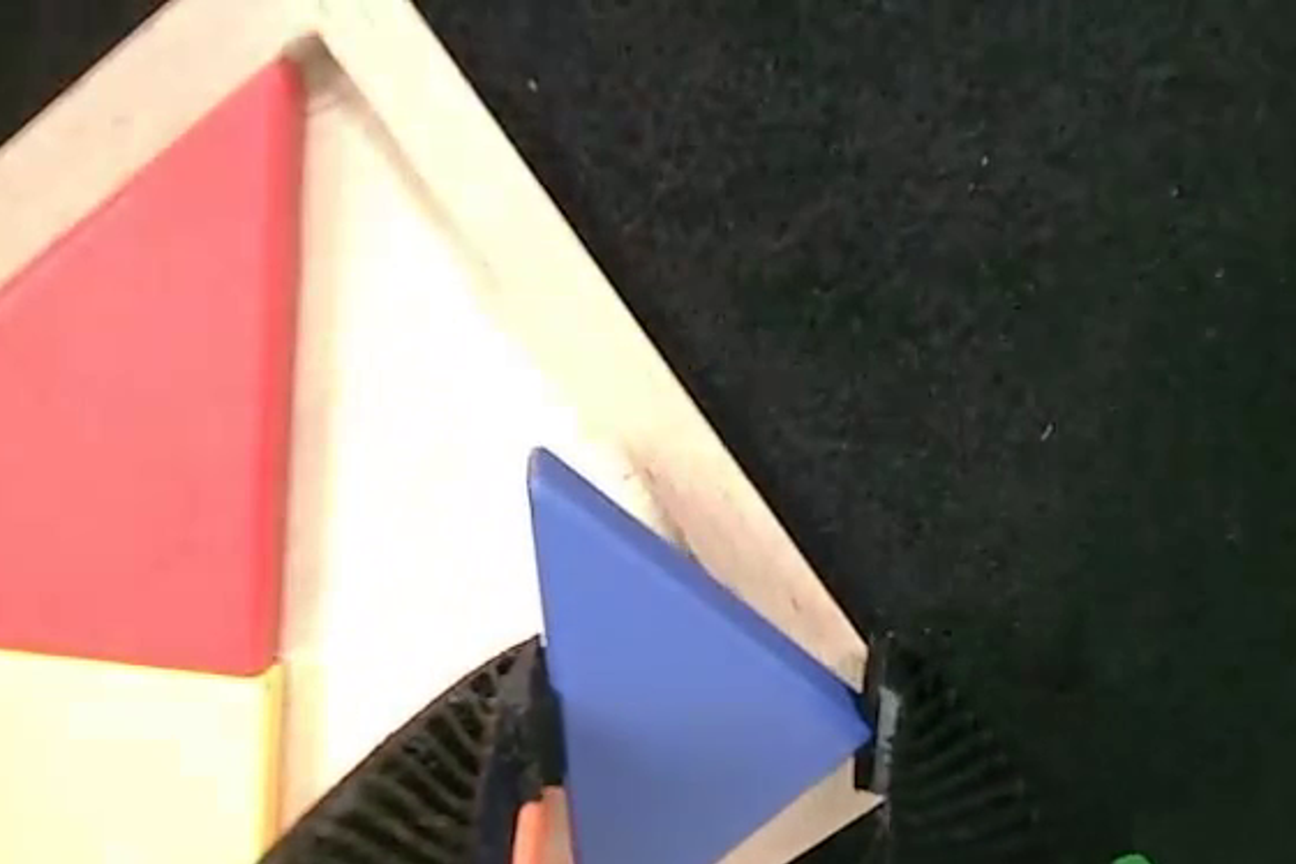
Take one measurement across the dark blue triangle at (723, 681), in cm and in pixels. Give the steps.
Physical span: about 3.2 cm
Edge pixels: (559, 703), (823, 668)
Apparent span = sqrt((823 - 559)^2 + (703 - 668)^2) = 266 px
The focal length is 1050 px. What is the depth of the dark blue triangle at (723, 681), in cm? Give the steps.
Depth = focal length * physical span / apparent span = 1050 * 3.2 / 266 = 12.6 cm
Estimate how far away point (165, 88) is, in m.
0.111
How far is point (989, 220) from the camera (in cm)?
12.8
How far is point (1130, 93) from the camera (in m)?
0.126
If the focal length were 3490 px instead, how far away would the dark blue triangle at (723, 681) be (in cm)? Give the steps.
Depth = focal length * physical span / apparent span = 3490 * 3.2 / 266 = 42.0 cm
